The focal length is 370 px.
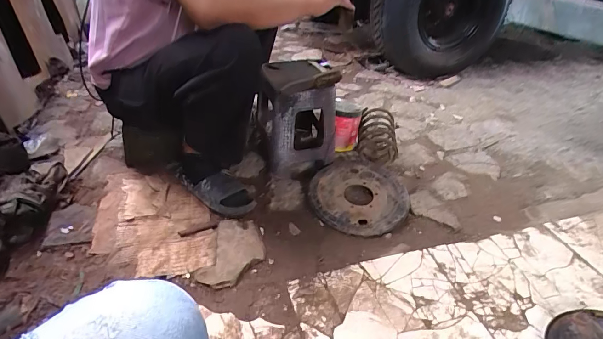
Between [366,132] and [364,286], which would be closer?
[364,286]

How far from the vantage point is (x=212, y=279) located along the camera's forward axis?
0.871m

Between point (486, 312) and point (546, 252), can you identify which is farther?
point (546, 252)

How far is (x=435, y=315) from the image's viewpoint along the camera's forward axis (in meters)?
0.839

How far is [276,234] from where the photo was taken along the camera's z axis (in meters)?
1.022

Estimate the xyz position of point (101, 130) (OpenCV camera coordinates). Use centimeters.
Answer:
(-74.1, -14.6, 135.9)

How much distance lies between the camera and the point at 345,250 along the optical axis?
0.975 meters

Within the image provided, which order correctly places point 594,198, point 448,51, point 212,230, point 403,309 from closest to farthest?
1. point 403,309
2. point 212,230
3. point 594,198
4. point 448,51

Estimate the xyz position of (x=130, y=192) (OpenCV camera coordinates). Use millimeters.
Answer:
(-496, 66, 1061)

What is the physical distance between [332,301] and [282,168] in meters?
0.494

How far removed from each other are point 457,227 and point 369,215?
0.836 feet

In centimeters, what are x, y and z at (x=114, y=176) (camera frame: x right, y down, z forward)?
(-56.3, 2.1, 110.0)

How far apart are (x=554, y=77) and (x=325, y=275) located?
191.9 centimetres

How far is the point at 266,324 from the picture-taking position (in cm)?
79.6

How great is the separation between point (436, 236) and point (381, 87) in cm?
96.3

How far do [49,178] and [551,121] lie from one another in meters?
1.931

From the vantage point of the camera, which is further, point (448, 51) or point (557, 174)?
point (448, 51)

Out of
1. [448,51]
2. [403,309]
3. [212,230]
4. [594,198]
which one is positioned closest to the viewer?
[403,309]

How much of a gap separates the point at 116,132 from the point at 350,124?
32.48 inches

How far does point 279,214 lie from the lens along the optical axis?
1.069m

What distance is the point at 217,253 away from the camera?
92.9cm

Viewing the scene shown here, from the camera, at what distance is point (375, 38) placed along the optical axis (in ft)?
6.135

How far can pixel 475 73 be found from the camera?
2030 millimetres
